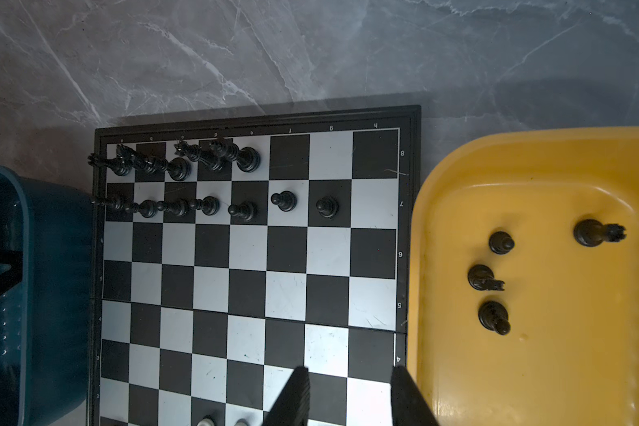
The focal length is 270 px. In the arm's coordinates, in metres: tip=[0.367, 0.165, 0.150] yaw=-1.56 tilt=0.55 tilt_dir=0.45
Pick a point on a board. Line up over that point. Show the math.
Board: at (247, 284)
Going straight down, the gripper lands at: (384, 300)
Gap right in the image ≈ -0.116 m
Gap up in the image ≈ 0.007 m
Image right, in the arm's axes = (cos(yaw), sin(yaw)) = (cos(-1.56), sin(-1.56)) = (0.011, -1.000)
Image up, in the arm's axes = (-sin(yaw), cos(yaw)) = (1.000, 0.011)
Move = gap right × image right + gap up × image up = -0.116 × (0.011, -1.000) + 0.007 × (1.000, 0.011) = (0.006, 0.116) m
Target = tip + move = (0.367, 0.165) + (0.006, 0.116) = (0.373, 0.281) m
Length of the move = √(0.006² + 0.116²) = 0.116 m
Lined up before moving (within 0.02 m)? 0.116 ≥ 0.02, so no
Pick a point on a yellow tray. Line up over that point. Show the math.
Yellow tray: at (559, 389)
Going straight down, the gripper lands at: (384, 300)
Gap right in the image ≈ 0.121 m
Gap up in the image ≈ -0.055 m
Image right, in the arm's axes = (cos(yaw), sin(yaw)) = (cos(-1.56), sin(-1.56)) = (0.011, -1.000)
Image up, in the arm's axes = (-sin(yaw), cos(yaw)) = (1.000, 0.011)
Move = gap right × image right + gap up × image up = 0.121 × (0.011, -1.000) + (-0.055) × (1.000, 0.011) = (-0.054, -0.122) m
Target = tip + move = (0.367, 0.165) + (-0.054, -0.122) = (0.313, 0.043) m
Length of the move = √((-0.054)² + (-0.122)²) = 0.133 m
Lined up before moving (within 0.02 m)? 0.133 ≥ 0.02, so no
